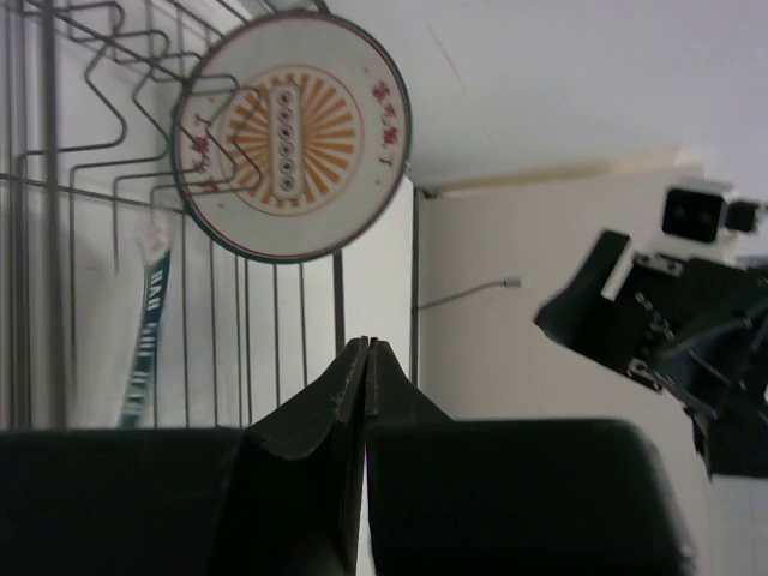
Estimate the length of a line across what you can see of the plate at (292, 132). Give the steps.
Physical size ≈ 19.6 cm
Edge pixels: (172, 137), (411, 137)
Size in the image = 411 - 172 = 239 px
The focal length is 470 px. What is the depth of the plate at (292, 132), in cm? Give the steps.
Distance = focal length · physical size / size in the image = 470 · 19.6 / 239 = 38.5 cm
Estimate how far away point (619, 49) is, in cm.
63.3
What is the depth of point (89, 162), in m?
0.326
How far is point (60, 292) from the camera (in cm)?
30.4
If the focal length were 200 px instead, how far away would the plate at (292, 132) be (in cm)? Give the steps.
Distance = focal length · physical size / size in the image = 200 · 19.6 / 239 = 16.4 cm
